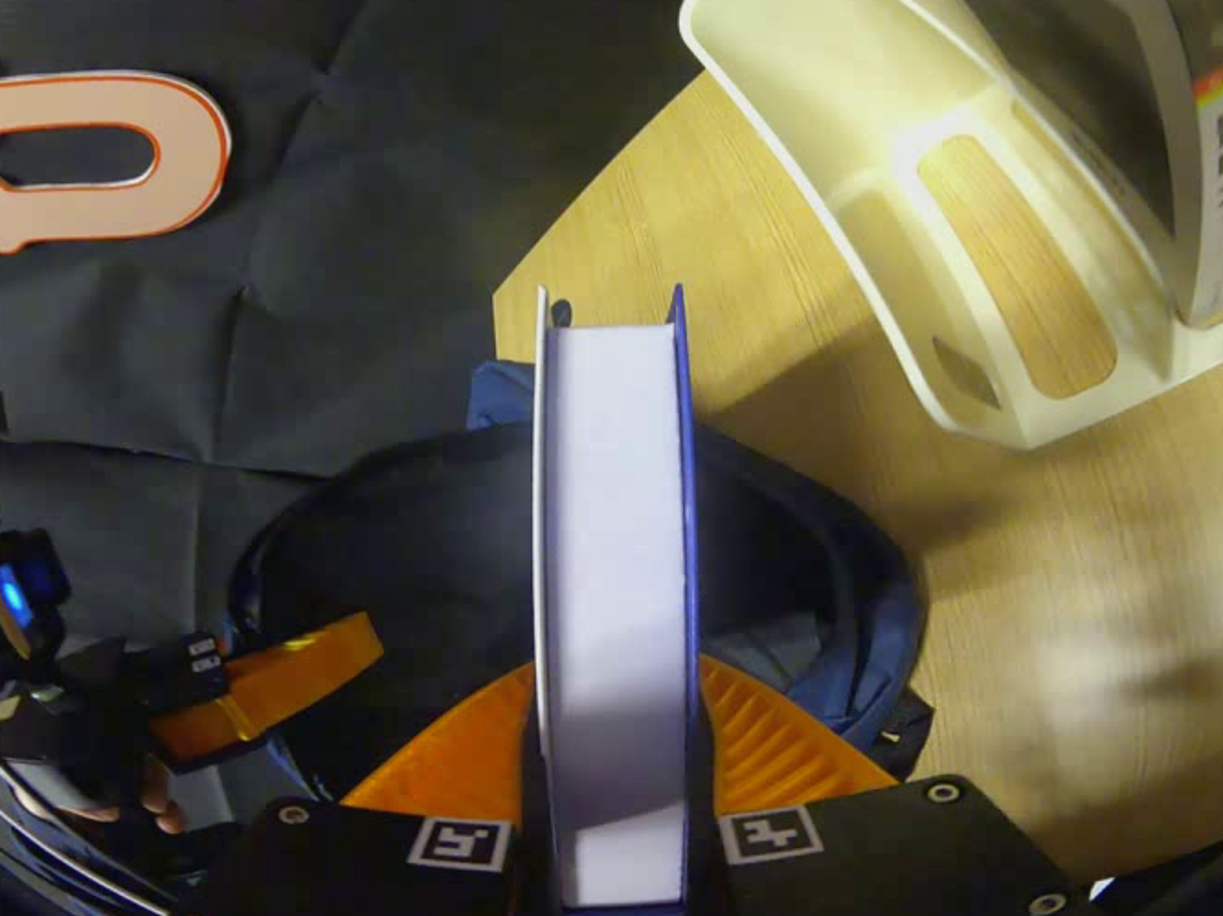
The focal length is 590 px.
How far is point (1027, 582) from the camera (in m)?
0.230
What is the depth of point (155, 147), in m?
0.362
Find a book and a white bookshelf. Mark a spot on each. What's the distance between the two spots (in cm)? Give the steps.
Book: pixel (614, 599), depth ~ 11.4 cm
White bookshelf: pixel (884, 87), depth ~ 25.6 cm
Offset in the image plane ~ 29.6 cm
Depth offset = 25.6 - 11.4 = 14.2 cm
Total distance = sqrt(offset in the image plane**2 + depth offset**2) = sqrt(29.6**2 + 14.2**2) = 32.8 cm
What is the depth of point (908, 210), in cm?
29.9
